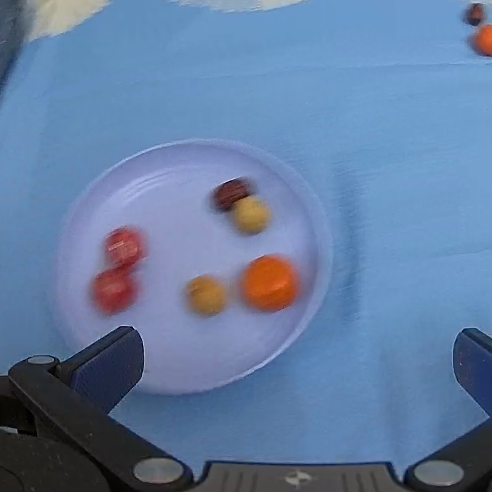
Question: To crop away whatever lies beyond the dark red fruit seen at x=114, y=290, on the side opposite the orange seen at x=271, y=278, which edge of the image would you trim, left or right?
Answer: left

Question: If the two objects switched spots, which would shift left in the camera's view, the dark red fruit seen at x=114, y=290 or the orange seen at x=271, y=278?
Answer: the orange

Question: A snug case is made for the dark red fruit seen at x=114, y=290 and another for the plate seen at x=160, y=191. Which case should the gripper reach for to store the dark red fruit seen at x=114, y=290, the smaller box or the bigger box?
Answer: the smaller box

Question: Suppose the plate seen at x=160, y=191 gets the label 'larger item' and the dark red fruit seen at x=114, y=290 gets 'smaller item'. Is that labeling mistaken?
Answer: no

